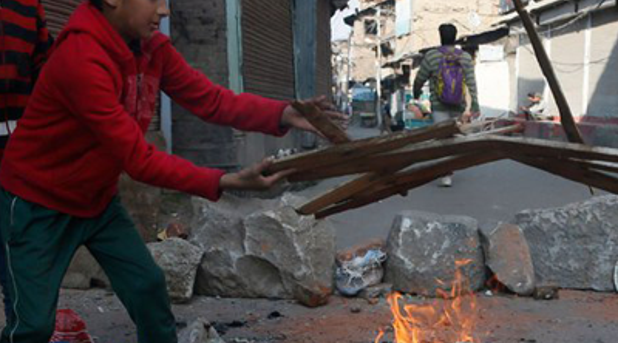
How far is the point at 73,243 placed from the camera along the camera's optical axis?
265 cm

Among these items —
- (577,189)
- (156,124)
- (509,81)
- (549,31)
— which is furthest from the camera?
(509,81)

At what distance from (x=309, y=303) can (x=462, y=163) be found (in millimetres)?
2568

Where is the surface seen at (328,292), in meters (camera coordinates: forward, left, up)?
(5.05, -0.14, -0.88)

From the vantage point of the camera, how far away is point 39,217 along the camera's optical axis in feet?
8.41

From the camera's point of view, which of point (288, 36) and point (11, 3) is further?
point (288, 36)

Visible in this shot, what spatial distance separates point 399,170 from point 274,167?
0.66m

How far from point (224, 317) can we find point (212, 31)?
20.0 ft

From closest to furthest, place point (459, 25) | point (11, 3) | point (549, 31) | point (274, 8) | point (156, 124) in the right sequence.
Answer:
1. point (11, 3)
2. point (156, 124)
3. point (274, 8)
4. point (549, 31)
5. point (459, 25)

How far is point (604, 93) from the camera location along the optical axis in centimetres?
1802

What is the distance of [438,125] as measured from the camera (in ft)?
7.61

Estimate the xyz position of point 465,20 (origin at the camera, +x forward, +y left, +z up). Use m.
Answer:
(37.84, -8.41, 8.04)

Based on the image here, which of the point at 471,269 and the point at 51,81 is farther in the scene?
the point at 471,269

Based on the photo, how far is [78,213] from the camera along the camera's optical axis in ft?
8.60

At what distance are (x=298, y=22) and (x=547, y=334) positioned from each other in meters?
11.5

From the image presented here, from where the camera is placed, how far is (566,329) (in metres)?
4.29

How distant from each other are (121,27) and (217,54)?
747cm

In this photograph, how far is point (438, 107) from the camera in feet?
30.9

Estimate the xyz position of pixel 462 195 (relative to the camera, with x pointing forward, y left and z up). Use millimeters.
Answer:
(9906, -2182, -344)

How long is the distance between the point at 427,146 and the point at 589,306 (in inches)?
120

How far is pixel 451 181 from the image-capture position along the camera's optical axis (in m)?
11.1

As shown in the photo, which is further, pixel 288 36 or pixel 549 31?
pixel 549 31

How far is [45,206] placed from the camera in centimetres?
256
